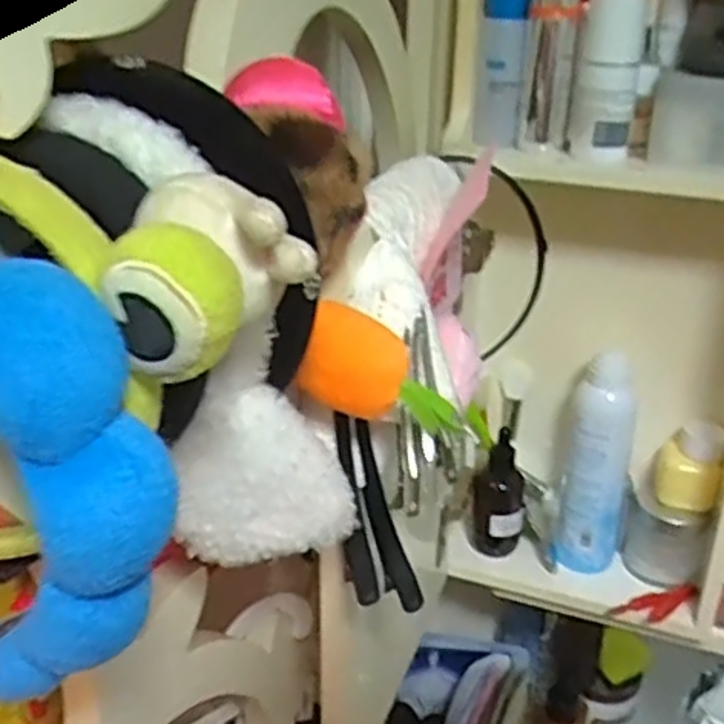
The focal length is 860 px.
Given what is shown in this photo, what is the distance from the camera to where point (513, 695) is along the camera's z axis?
830mm

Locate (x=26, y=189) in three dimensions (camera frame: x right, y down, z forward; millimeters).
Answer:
(-93, -48, 240)

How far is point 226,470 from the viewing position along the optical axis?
33.0cm

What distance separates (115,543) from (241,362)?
3.95 inches

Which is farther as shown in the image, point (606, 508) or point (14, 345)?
point (606, 508)

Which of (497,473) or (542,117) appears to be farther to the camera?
(497,473)

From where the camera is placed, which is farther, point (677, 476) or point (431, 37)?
point (677, 476)

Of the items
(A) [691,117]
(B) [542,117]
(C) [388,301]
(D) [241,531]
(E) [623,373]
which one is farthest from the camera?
(E) [623,373]

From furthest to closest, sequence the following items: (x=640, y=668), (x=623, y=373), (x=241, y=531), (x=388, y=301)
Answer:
(x=640, y=668)
(x=623, y=373)
(x=388, y=301)
(x=241, y=531)

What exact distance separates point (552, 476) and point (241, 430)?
0.508 metres

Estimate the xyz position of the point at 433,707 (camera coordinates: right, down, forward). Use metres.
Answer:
(0.071, 0.346, 0.868)

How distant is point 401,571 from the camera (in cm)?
44.5

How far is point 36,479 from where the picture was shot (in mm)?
223

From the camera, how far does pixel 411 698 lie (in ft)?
2.854

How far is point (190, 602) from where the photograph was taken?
1.404 ft

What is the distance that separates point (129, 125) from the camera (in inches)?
11.51

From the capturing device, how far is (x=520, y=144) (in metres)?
0.617

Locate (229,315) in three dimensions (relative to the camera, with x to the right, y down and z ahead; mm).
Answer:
(-35, -12, 226)

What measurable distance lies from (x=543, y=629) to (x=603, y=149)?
0.542m

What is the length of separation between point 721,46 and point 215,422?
416 mm

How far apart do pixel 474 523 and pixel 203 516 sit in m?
0.447

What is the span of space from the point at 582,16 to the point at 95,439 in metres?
0.471

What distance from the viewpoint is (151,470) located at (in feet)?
0.750
